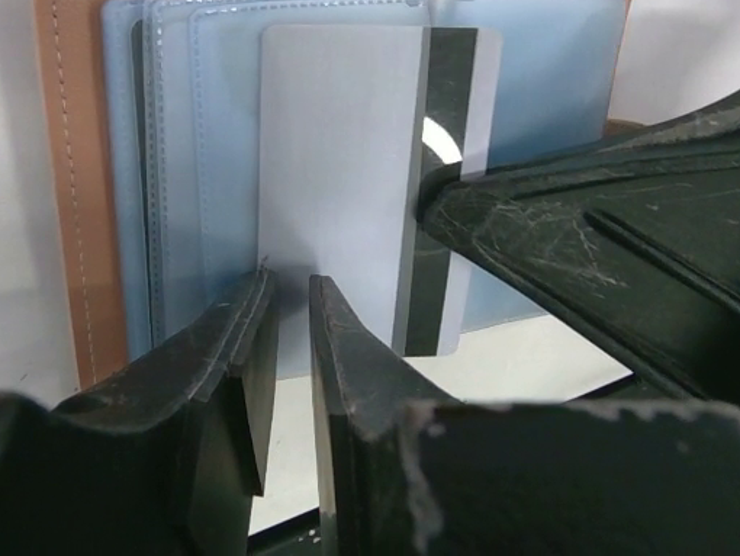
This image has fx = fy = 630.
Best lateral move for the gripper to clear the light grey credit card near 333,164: left.
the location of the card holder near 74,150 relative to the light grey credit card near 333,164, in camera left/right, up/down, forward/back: 5.2 cm left, 0.1 cm up and 2.0 cm back
